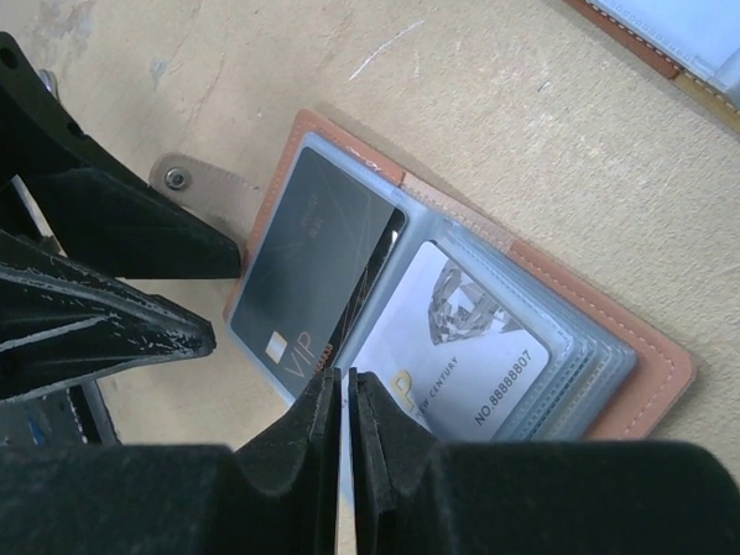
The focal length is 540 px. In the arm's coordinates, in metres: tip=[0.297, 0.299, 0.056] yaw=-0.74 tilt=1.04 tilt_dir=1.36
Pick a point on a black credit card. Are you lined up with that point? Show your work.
Black credit card: at (333, 230)
Going straight down, the gripper lands at: (399, 351)
Offset right in the picture ≈ -0.032 m
Offset up in the picture ≈ 0.040 m
Picture right, in the arm's axes = (cos(yaw), sin(yaw)) = (cos(-0.74), sin(-0.74)) = (0.738, -0.674)
Picture up, in the arm's axes = (-sin(yaw), cos(yaw)) = (0.674, 0.738)
Move = offset right × picture right + offset up × picture up = -0.032 × (0.738, -0.674) + 0.040 × (0.674, 0.738) = (0.003, 0.051) m
New position = tip + move = (0.297, 0.299) + (0.003, 0.051) = (0.300, 0.350) m
Distance to move = √(0.003² + 0.051²) = 0.051 m
Lined up (within 0.02 m)? 0.051 ≥ 0.02, so no
